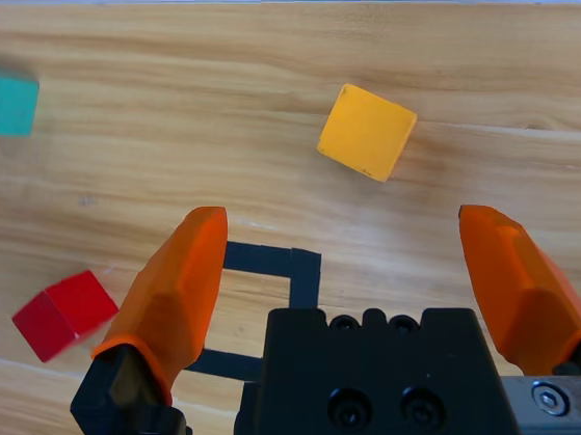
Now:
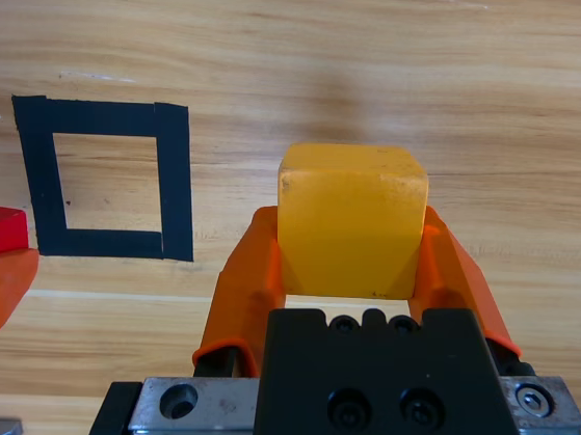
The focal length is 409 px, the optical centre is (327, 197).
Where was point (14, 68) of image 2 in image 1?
[183, 212]
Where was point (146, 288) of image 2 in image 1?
hidden
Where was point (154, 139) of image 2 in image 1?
[288, 280]
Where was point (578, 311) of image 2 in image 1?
out of view
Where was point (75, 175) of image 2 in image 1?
[217, 304]
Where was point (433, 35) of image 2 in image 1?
[570, 202]
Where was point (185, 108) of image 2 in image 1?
[319, 255]
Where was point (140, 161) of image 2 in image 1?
[275, 298]
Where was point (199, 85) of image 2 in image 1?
[332, 236]
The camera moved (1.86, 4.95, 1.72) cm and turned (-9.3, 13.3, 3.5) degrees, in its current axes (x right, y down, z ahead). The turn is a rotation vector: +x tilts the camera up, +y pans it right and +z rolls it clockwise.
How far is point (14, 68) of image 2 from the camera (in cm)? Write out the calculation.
Same point in image 1: (183, 212)
Lens distortion: small
Without the rotation = (183, 212) rotated by (9.3, -13.3, -3.5) degrees = (62, 156)
Disparity in y = 156 - 68 = 88 px
Pixels from centre = 156 - 197 = -41 px
Depth = (focal length · move down - pixels from centre · move ahead) / disparity = (409 · 4.95 - (-41) · 1.72) / 88 = (2024.55 - (-70.52)) / 88 = 2095.07 / 88 = 23.8 cm
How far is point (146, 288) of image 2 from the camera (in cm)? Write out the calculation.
Same point in image 1: hidden, so can't triangulate
Depth by eye ≈ 27.8 cm
